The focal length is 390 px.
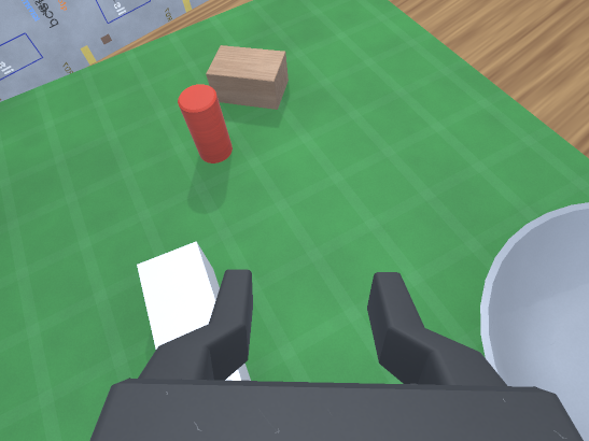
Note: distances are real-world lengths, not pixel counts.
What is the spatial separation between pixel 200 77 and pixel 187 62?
22mm

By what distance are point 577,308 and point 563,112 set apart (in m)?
0.13

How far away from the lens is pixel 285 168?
24.2cm

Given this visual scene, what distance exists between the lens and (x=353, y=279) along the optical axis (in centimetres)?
20.4

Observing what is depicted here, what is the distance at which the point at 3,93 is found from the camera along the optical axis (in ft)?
1.69

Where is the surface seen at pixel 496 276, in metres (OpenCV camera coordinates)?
(0.084, 0.024, 0.168)

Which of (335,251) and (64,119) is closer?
(335,251)

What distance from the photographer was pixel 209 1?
13.38 inches

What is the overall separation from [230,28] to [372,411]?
1.038 feet

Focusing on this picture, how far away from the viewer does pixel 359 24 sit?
30.7 cm

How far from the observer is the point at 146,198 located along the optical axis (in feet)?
0.78

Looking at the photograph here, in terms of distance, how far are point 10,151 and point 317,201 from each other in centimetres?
21.6

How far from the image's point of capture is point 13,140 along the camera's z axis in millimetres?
270

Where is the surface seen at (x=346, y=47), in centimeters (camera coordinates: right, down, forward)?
(3.8, -12.8, 29.4)

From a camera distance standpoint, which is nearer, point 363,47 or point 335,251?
point 335,251

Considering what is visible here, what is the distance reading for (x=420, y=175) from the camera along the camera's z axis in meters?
0.23
